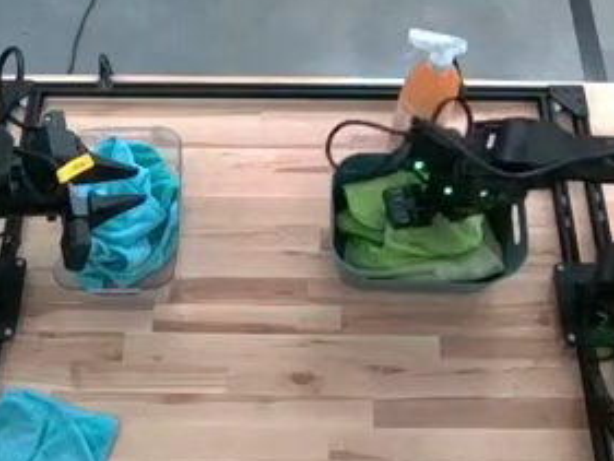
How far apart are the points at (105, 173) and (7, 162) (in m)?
0.113
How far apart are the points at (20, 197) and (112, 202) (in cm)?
9.5
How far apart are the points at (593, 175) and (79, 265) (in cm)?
54.3
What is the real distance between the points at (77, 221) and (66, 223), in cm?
1.1
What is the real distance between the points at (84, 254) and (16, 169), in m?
0.114
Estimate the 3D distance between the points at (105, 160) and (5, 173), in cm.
11.4
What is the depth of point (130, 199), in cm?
77.3
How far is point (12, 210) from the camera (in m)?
0.716
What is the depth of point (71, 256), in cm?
70.1
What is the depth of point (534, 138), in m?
0.746
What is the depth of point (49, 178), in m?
0.694
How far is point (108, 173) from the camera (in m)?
0.795
